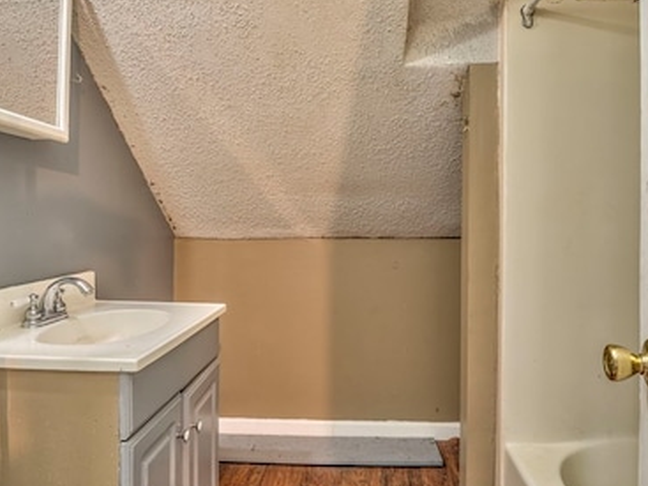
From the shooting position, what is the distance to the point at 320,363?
2529mm

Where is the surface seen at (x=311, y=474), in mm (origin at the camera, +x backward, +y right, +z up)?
(-2168, -49, -975)

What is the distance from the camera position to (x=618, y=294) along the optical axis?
154cm

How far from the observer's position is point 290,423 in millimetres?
2541

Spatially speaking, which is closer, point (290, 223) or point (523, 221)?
point (523, 221)

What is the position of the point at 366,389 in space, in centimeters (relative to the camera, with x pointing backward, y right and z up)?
(-251, 22, -72)

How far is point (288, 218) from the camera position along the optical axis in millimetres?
2371

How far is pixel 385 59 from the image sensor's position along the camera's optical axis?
1685 millimetres

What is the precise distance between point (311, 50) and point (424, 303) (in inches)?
53.9

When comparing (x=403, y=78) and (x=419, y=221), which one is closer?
(x=403, y=78)

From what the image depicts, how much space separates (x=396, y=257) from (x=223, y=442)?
1.23 meters

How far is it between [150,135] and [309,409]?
1521 mm

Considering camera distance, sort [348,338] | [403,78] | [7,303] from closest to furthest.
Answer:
[7,303] < [403,78] < [348,338]

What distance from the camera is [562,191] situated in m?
1.53

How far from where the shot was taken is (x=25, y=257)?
1451 mm

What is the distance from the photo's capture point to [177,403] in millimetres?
1397

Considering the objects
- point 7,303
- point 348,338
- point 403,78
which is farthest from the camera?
point 348,338

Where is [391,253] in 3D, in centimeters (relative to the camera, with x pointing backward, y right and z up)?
(-246, 34, -5)

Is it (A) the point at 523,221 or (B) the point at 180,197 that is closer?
(A) the point at 523,221

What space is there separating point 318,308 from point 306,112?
1055mm

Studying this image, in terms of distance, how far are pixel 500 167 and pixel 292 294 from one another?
1.29 meters

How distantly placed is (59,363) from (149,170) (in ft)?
3.94

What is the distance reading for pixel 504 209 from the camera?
5.09ft
